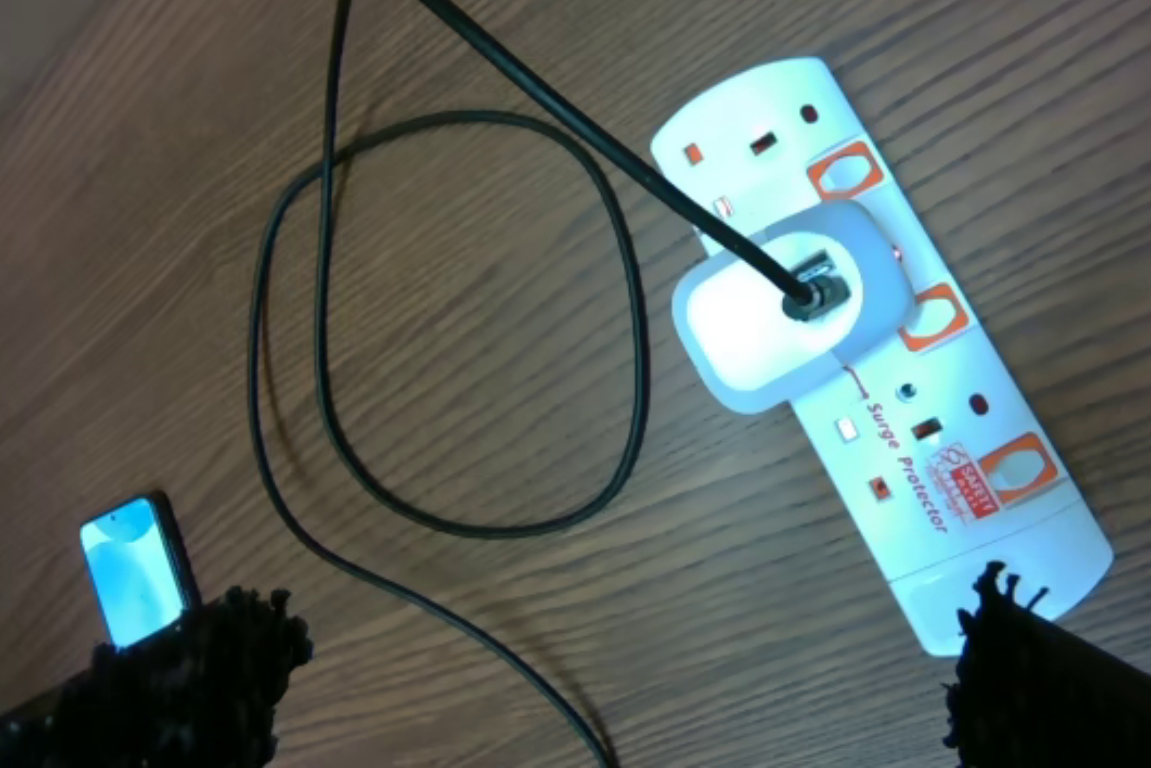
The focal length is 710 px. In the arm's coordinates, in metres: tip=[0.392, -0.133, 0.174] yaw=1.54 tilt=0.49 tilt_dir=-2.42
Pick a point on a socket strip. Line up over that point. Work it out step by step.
Socket strip: at (894, 430)
Where the gripper would land: (799, 433)
Error right in the image ≈ 0.034 m
Error up in the image ≈ 0.007 m
Image right, in the arm's axes = (cos(yaw), sin(yaw)) = (cos(1.54), sin(1.54)) = (0.031, 1.000)
Image up, in the arm's axes = (-sin(yaw), cos(yaw)) = (-1.000, 0.031)
Move = error right × image right + error up × image up = 0.034 × (0.031, 1.000) + 0.007 × (-1.000, 0.031) = (-0.006, 0.034) m
Target = tip + move = (0.392, -0.133) + (-0.006, 0.034) = (0.386, -0.099) m
Distance to move = √((-0.006)² + 0.034²) = 0.035 m
Lined up already (within 0.02 m)? 0.035 ≥ 0.02, so no
